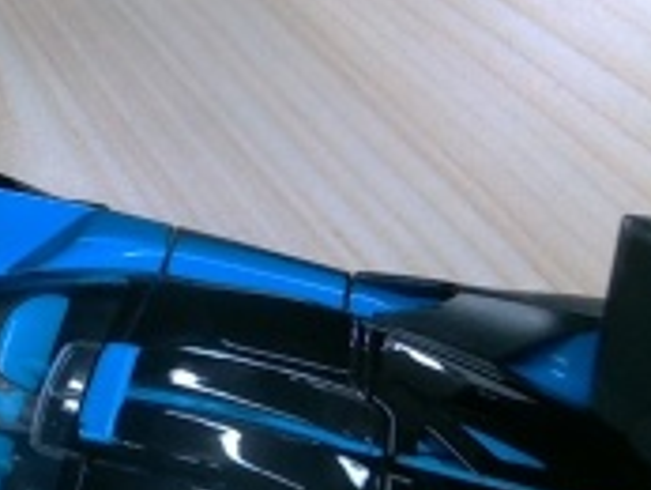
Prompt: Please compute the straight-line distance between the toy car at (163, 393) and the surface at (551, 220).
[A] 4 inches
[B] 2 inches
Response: [A]

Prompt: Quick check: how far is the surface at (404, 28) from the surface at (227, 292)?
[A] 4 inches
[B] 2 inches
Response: [A]

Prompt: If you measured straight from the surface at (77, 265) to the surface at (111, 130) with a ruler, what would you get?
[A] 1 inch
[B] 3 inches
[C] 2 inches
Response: [C]

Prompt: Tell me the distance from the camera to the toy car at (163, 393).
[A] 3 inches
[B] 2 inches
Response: [A]

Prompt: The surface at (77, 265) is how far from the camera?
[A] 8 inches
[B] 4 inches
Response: [B]

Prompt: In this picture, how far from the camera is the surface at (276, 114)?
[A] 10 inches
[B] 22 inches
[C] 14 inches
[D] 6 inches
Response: [D]

